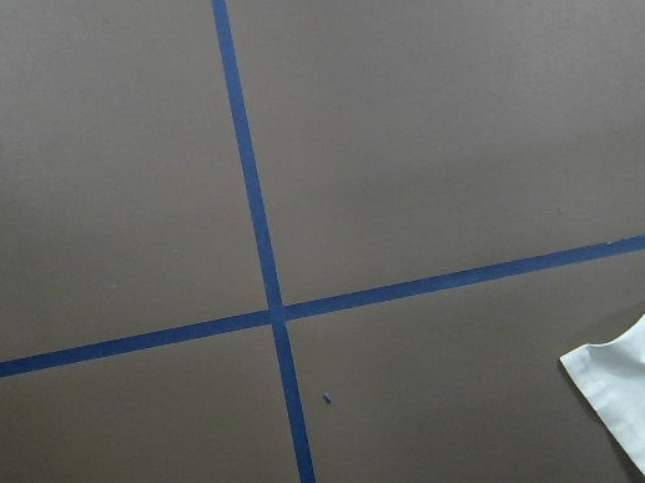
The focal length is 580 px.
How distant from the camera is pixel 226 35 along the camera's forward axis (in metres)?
0.421

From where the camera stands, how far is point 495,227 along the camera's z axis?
1.322 feet

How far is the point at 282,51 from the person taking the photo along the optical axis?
0.419 m

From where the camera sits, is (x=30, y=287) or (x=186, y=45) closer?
(x=30, y=287)

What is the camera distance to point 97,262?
1.296 feet

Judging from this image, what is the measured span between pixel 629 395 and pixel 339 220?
0.739ft

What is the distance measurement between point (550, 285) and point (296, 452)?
0.205 metres

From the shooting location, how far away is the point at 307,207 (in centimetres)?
40.3

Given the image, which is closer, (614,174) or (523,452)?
(523,452)

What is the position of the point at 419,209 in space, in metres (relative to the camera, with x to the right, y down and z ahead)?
(0.067, -0.022, 0.404)

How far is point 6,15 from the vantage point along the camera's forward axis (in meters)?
0.420

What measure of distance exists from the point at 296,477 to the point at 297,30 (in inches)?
12.19

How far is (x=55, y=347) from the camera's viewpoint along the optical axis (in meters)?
0.386

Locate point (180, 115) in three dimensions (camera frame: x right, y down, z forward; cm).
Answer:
(-10.0, -8.9, 41.1)

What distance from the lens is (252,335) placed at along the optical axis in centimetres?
38.9

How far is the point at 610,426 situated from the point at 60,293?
379 millimetres

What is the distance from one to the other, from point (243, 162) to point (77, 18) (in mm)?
162

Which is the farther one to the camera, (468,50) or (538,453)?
(468,50)

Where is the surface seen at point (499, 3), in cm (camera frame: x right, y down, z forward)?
(12.8, -17.2, 42.7)

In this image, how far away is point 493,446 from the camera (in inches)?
15.01

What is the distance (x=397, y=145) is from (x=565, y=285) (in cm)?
15.0
